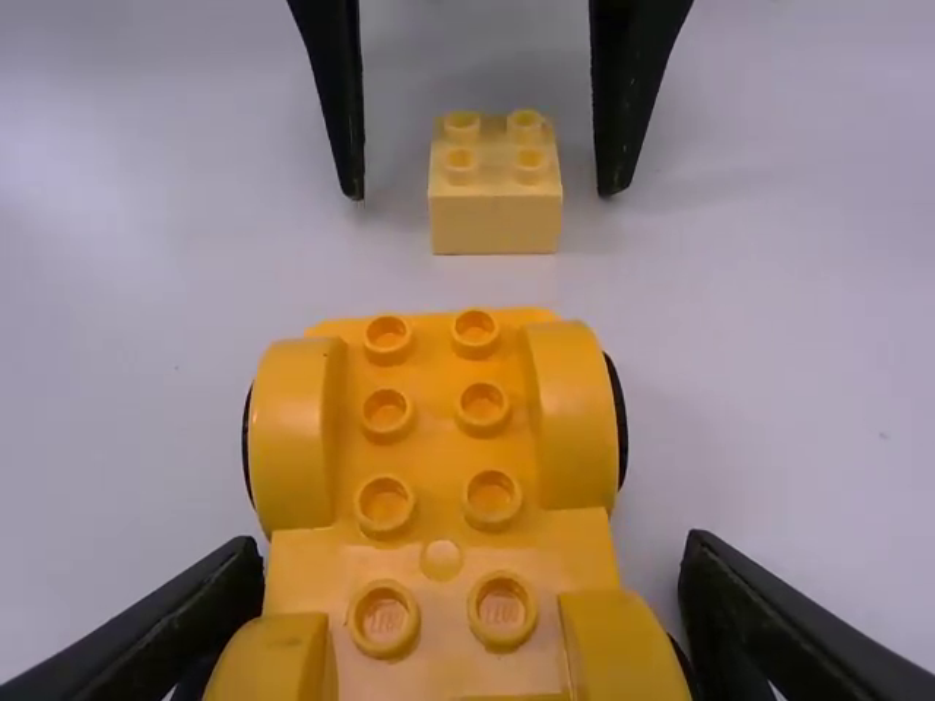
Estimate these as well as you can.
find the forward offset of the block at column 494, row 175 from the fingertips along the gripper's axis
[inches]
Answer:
About 2.9 in along the axis.
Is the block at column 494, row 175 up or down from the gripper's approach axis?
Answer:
It's up.
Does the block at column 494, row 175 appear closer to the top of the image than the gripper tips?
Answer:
Yes.
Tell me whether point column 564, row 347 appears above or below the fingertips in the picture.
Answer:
Point column 564, row 347 appears above the fingertips in the picture.
